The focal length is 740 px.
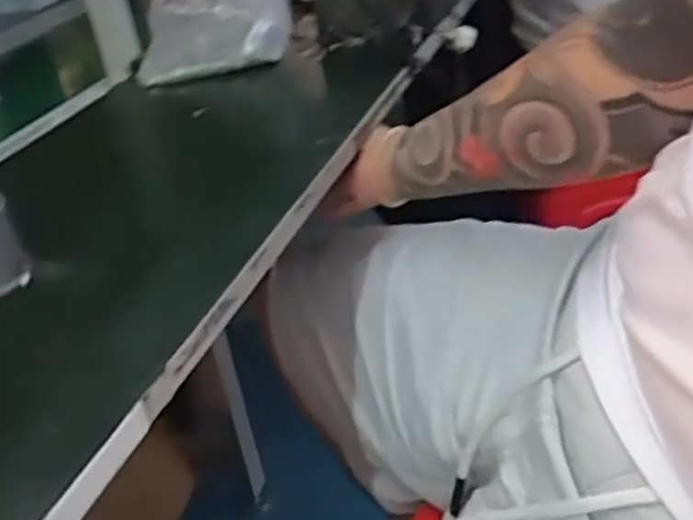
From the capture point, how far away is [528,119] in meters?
0.47

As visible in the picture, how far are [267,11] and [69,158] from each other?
0.906 feet

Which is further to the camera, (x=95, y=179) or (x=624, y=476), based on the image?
(x=95, y=179)

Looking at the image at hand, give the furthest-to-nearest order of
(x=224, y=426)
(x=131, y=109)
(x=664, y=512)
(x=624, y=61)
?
(x=224, y=426)
(x=131, y=109)
(x=624, y=61)
(x=664, y=512)

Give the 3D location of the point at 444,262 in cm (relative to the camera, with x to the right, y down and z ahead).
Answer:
(7.8, 0.1, 60.3)

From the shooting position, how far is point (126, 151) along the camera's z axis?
0.72 m

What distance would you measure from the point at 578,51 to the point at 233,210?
1.421 feet

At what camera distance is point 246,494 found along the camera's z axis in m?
1.07

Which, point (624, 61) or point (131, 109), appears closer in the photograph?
point (624, 61)

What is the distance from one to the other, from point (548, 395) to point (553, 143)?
0.15m

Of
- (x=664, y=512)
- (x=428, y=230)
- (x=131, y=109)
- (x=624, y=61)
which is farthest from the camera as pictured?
(x=131, y=109)

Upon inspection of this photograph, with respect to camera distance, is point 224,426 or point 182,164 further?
point 224,426

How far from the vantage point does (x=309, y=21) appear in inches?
37.35

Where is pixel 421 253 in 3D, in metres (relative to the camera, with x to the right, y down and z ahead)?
(0.061, -0.006, 0.624)

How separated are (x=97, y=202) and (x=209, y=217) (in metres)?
0.12

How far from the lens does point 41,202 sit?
685 millimetres

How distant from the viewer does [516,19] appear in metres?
1.16

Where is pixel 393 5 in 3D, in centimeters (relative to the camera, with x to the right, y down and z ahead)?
(5.4, -29.5, 84.9)

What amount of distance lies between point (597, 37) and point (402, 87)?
29.7 cm

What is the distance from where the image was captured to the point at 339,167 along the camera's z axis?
0.59 metres

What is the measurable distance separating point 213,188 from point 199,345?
0.37 meters

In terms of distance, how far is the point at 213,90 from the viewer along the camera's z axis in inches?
29.55

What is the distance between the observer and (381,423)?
60.5 centimetres
